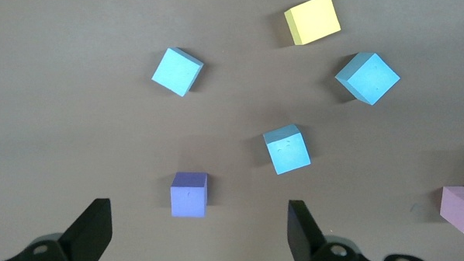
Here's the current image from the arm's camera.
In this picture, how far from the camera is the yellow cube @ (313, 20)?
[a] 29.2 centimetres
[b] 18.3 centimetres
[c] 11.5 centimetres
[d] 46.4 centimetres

[d]

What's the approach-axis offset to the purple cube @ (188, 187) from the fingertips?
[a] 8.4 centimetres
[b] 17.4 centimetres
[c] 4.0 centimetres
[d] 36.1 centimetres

[d]

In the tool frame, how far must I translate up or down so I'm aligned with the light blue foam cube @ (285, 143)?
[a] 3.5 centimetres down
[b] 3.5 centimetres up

[a]

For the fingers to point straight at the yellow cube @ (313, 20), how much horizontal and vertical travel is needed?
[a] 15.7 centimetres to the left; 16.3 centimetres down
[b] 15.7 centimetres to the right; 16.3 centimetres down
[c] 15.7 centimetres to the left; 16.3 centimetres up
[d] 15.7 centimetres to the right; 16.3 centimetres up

[d]

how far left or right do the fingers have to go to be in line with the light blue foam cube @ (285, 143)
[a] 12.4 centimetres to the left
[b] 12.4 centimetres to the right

[b]

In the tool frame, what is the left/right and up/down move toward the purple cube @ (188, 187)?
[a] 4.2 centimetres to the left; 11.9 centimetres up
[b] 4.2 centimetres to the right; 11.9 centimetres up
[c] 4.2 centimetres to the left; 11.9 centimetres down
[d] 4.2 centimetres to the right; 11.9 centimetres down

[c]

